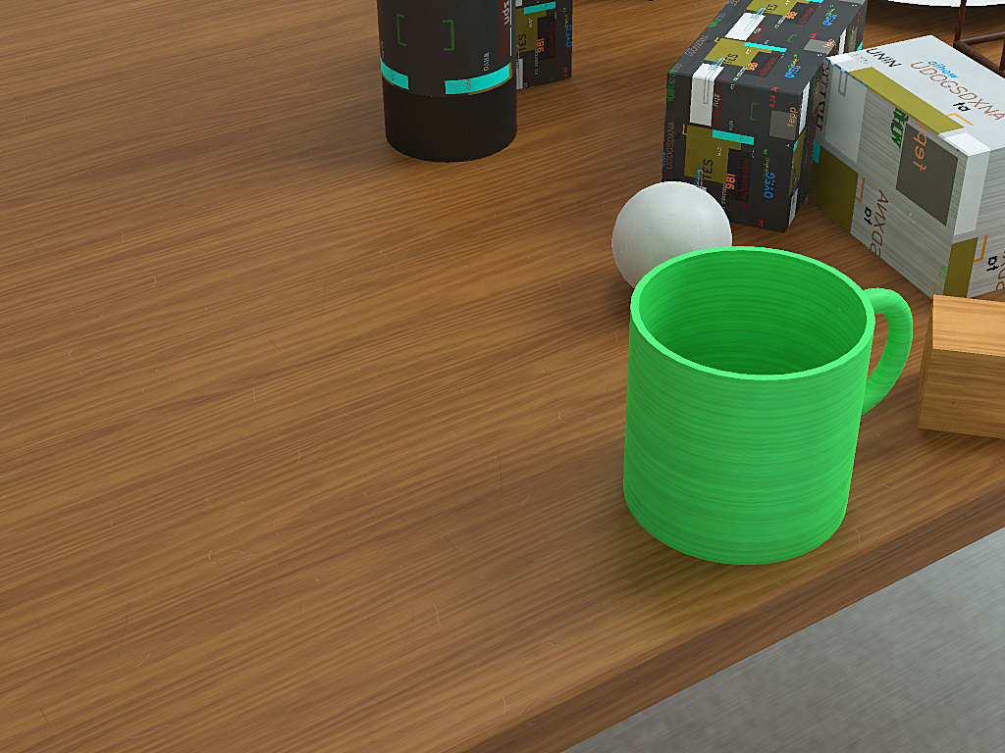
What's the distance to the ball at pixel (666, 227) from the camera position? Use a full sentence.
In this image, the depth of the ball at pixel (666, 227) is roughly 70.2 cm.
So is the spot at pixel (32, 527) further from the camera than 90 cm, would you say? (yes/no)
no
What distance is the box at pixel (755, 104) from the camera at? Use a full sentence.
Relative to the camera, the box at pixel (755, 104) sits at a depth of 75.6 cm.
